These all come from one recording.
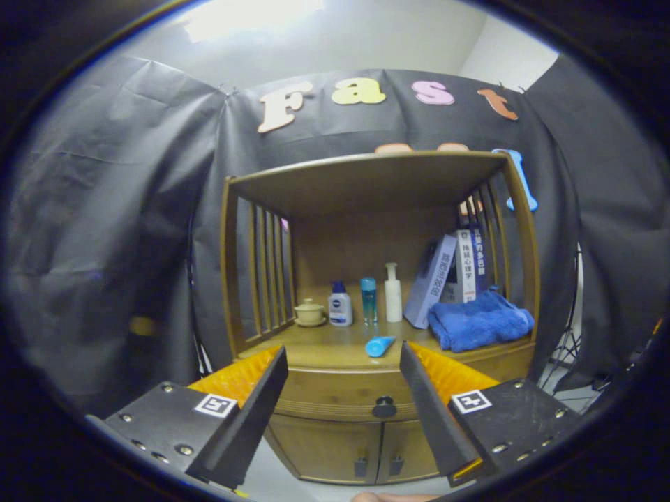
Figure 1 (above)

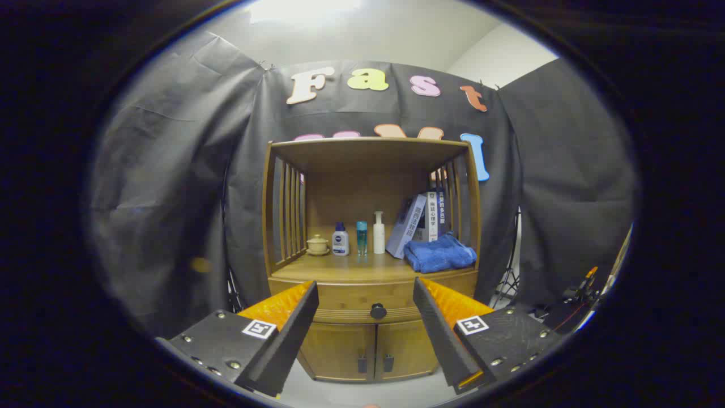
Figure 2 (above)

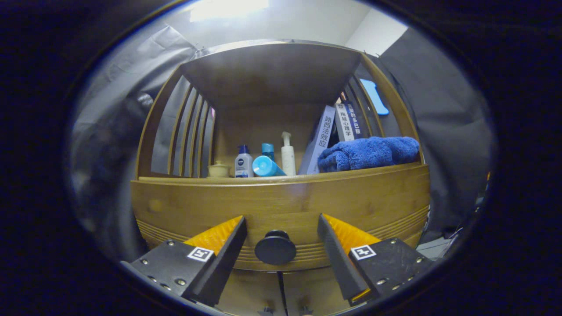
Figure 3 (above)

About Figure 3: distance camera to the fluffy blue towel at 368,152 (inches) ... 6.9
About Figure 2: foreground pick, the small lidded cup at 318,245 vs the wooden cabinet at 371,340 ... wooden cabinet
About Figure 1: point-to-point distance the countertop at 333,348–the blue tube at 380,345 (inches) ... 4.0
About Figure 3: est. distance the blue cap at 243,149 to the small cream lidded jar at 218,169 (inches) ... 4.4
